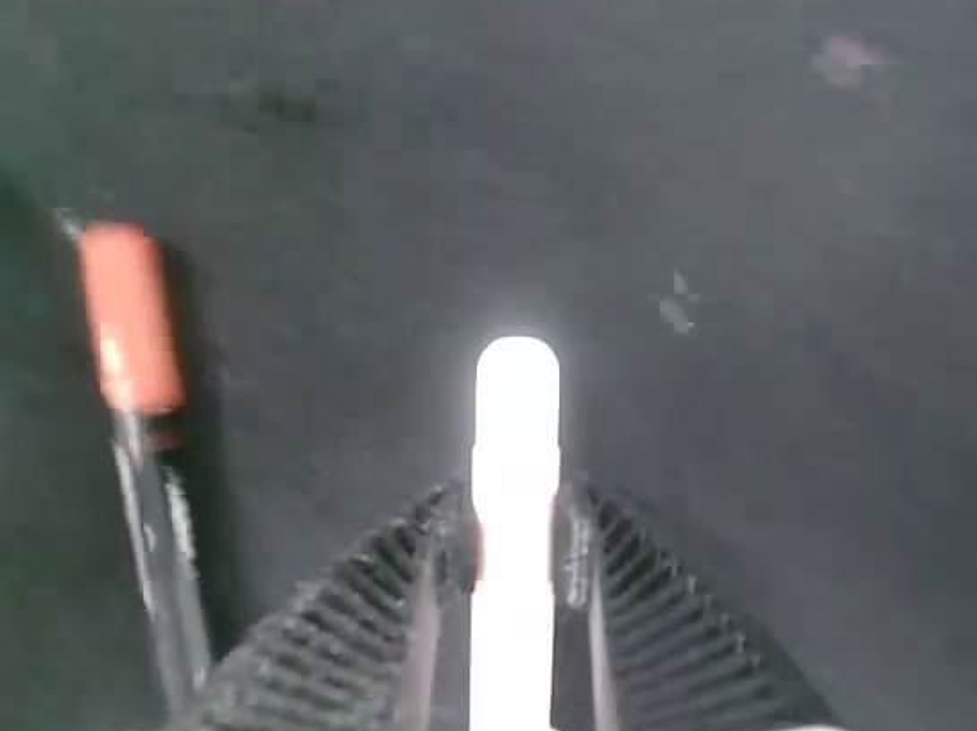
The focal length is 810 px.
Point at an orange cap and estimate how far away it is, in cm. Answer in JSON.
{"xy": [131, 337], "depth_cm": 11.5}
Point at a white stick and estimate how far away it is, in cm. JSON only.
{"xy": [517, 411], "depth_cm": 12.3}
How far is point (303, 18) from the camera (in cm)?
11.1
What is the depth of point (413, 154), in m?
0.116
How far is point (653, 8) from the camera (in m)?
0.111
